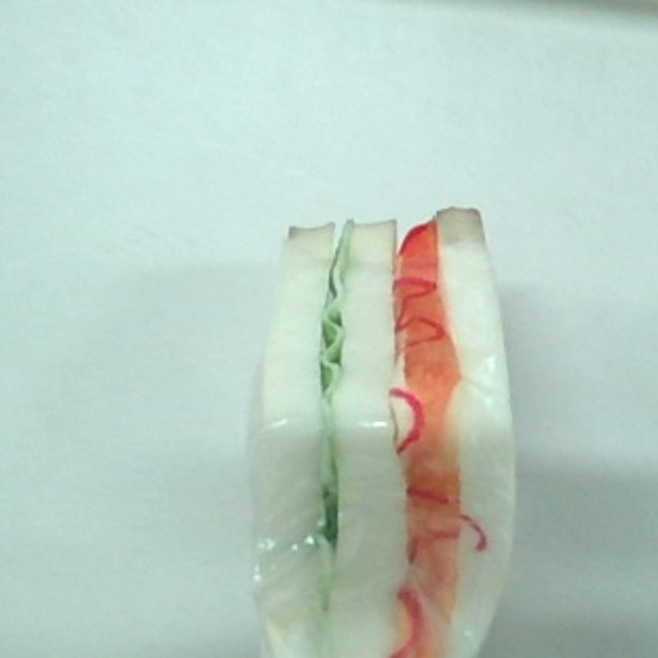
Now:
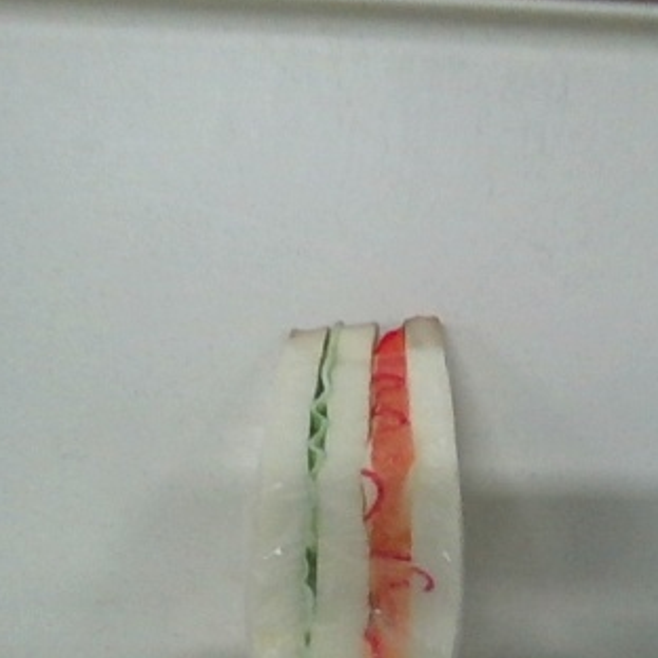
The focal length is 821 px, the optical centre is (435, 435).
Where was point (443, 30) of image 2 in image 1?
[490, 1]
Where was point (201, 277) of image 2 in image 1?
[247, 224]
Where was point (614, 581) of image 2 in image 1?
[617, 531]
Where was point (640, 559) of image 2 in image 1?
[641, 512]
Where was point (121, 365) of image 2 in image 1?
[166, 304]
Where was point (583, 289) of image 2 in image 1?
[605, 257]
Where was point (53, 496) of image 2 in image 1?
[96, 425]
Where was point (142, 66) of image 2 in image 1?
[201, 17]
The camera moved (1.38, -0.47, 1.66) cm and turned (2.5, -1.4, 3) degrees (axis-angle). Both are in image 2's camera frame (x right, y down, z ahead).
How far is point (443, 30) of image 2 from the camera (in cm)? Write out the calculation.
Same point in image 1: (490, 1)
Lens distortion: small
Without the rotation = (490, 1) rotated by (-2.5, 1.4, -3) degrees = (487, 42)
Disparity in x = 487 - 443 = 44 px
Pixels from centre = 487 - 435 = 52 px
Depth = (focal length * move right - pixels from centre * move ahead) / disparity = (821 * 1.38 - 52 * 1.66) / 44 = (1132.98 - 86.32) / 44 = 1046.66 / 44 = 23.8 cm
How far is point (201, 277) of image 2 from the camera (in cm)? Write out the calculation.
Same point in image 1: (247, 224)
Lens distortion: small
Without the rotation = (247, 224) rotated by (-2.5, 1.4, -3) degrees = (260, 272)
Disparity in x = 260 - 201 = 59 px
Pixels from centre = 260 - 435 = -175 px
Depth = (focal length * move right - pixels from centre * move ahead) / disparity = (821 * 1.38 - (-175) * 1.66) / 59 = (1132.98 - (-290.5)) / 59 = 1423.48 / 59 = 24.1 cm
